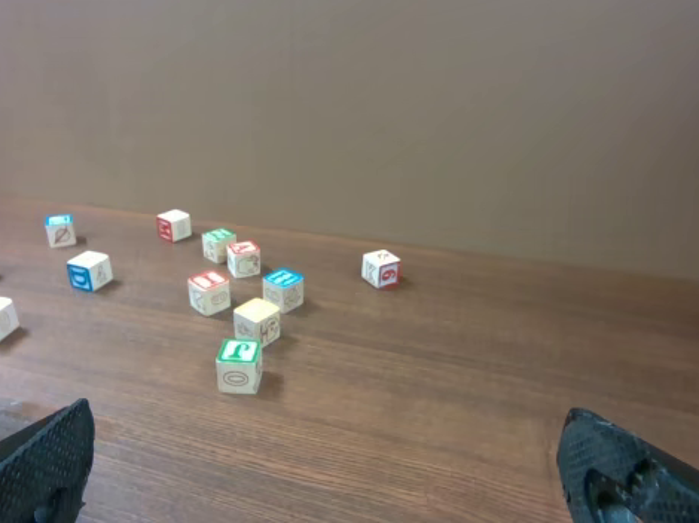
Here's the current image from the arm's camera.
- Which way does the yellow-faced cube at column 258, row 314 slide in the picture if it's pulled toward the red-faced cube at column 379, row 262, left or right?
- right
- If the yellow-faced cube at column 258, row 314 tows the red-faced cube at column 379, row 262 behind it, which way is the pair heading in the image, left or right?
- left
